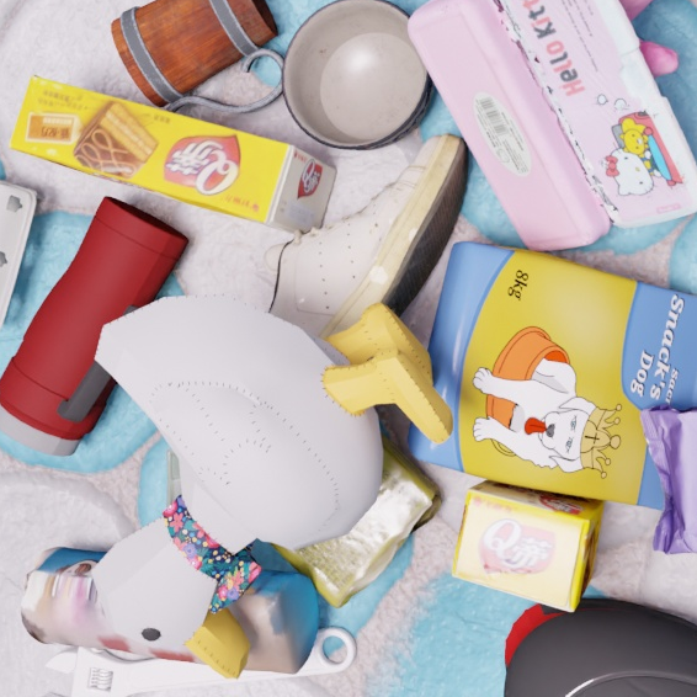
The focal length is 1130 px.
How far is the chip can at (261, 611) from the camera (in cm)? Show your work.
Opposite edges: (23, 594), (318, 628)
Actual size across the line of sight ~ 22.4 cm
Size in the image = sqrt((318 - 23)**2 + (628 - 594)**2) = 297 px
Depth = focal length * actual size / size in the image = 1130 * 22.4 / 297 = 85.2 cm
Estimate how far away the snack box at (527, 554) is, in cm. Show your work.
Opposite edges: (459, 533), (594, 558)
Actual size across the line of sight ~ 9.4 cm
Size in the image = sqrt((594 - 459)**2 + (558 - 533)**2) = 137 px
Depth = focal length * actual size / size in the image = 1130 * 9.4 / 137 = 77.5 cm
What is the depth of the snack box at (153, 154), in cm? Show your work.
Opposite edges: (19, 113), (329, 200)
Actual size across the line of sight ~ 25.1 cm
Size in the image = sqrt((329 - 19)**2 + (200 - 113)**2) = 322 px
Depth = focal length * actual size / size in the image = 1130 * 25.1 / 322 = 88.1 cm
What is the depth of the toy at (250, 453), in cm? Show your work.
Opposite edges: (94, 356), (430, 359)
Actual size across the line of sight ~ 21.1 cm
Size in the image = sqrt((430 - 94)**2 + (359 - 356)**2) = 336 px
Depth = focal length * actual size / size in the image = 1130 * 21.1 / 336 = 71.0 cm
